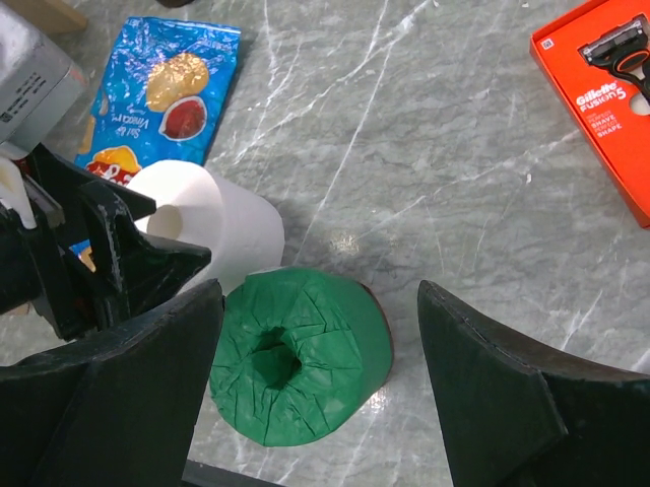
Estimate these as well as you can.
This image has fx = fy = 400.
> To push the white paper towel roll at [208, 212] off the nearer of the photo's left and right edges, which side of it do I poke, right or left?
(1) right
(2) left
1
> Which half of the picture (left or right) would you mask so that the white paper towel roll at [208, 212] stays visible?
(1) right
(2) left
1
> With pixel x increasing to the right, is the image centre's x minus the blue chip bag at [170, 70]'s x-coordinate negative or positive?
(1) positive
(2) negative
1
